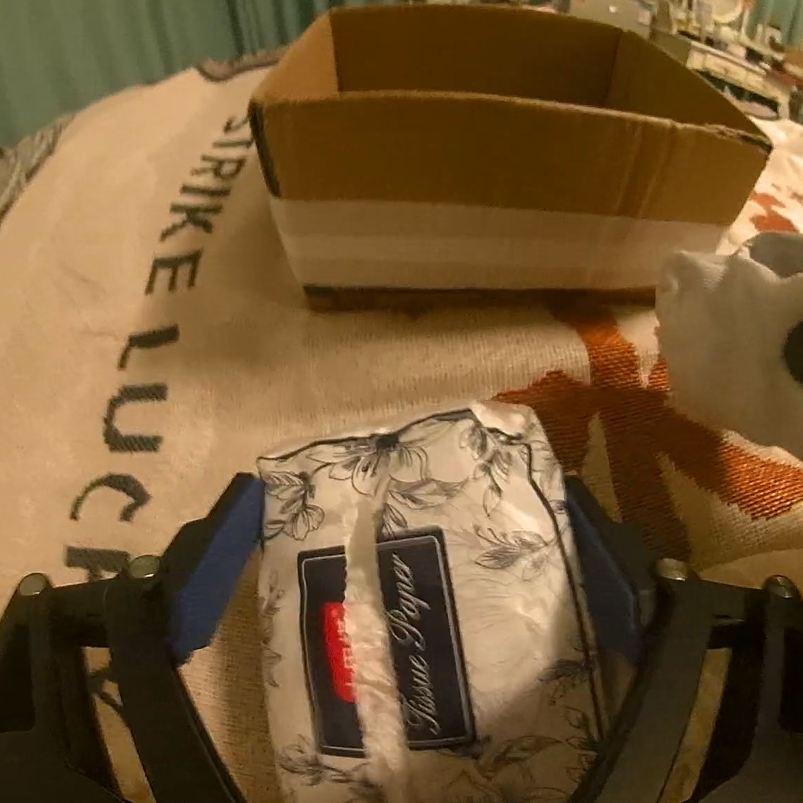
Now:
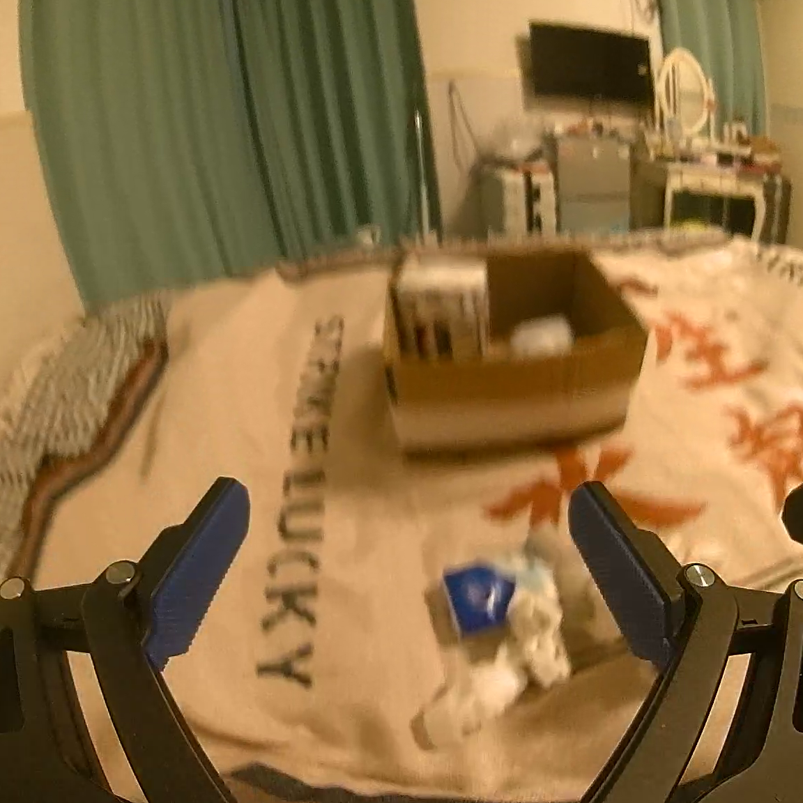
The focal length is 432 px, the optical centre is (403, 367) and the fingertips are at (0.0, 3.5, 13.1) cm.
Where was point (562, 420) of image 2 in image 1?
[598, 262]
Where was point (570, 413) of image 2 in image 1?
[613, 251]
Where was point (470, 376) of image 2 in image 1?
[428, 140]
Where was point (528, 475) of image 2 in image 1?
[530, 358]
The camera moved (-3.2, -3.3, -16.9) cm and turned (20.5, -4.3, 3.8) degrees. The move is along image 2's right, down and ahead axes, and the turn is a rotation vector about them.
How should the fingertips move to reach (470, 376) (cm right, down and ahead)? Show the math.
In image 1: (428, 140)
Lens distortion: too large to triangulate
Depth: about 29.9 cm
Right of the camera = (x - centre x) * depth / focal length = (470 - 403) * 29.9 / 432 = 4.6 cm
Down from the camera = (y - centre y) * depth / focal length = (376 - 367) * 29.9 / 432 = 0.6 cm
Offset = (right, down, depth) - fingertips = (4.6, 0.6, 29.9) - (0.0, 3.5, 13.1) = (4.6, -2.9, 16.8) cm
Between the fingers? no
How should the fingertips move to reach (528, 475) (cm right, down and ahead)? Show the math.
In image 1: (530, 358)
Lens distortion: too large to triangulate
Depth: about 33.7 cm
Right of the camera: about 10.2 cm
Down from the camera: about 8.9 cm
Offset = (right, down, depth) - fingertips = (10.2, 8.9, 33.7) - (0.0, 3.5, 13.1) = (10.2, 5.4, 20.6) cm
Between the fingers? no
